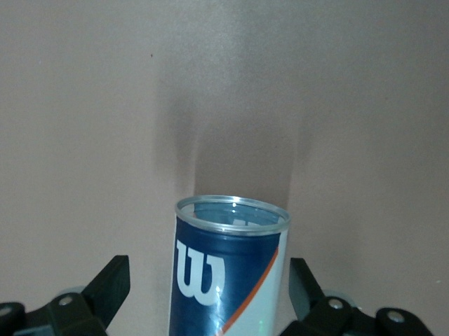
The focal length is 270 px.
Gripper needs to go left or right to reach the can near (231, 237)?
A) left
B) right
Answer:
B
